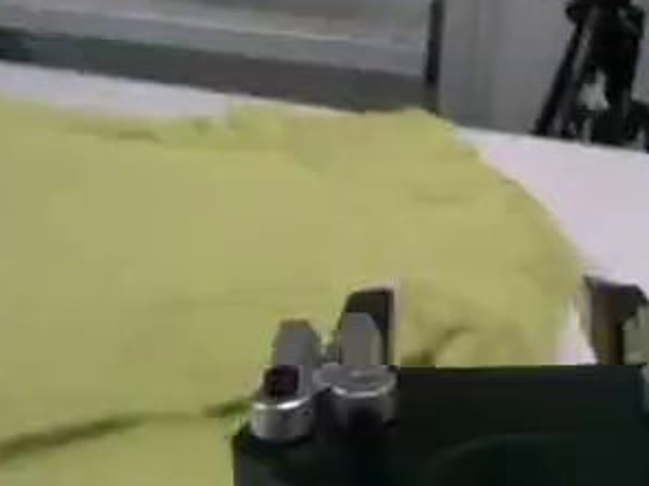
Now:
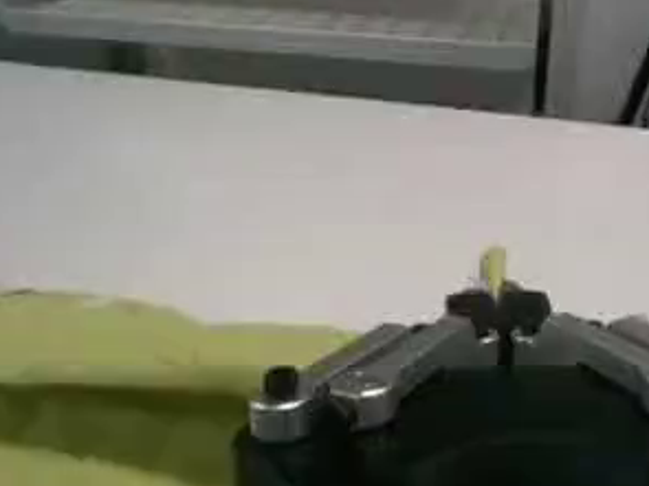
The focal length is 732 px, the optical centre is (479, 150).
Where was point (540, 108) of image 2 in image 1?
[436, 115]
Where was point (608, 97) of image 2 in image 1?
[523, 111]
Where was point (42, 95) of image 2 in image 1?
out of view
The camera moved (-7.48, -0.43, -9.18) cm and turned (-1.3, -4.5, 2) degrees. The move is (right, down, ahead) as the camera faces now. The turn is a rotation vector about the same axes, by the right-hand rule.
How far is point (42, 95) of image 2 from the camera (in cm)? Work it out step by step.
In image 1: out of view, so can't triangulate
Depth by eye ≈ 64.4 cm
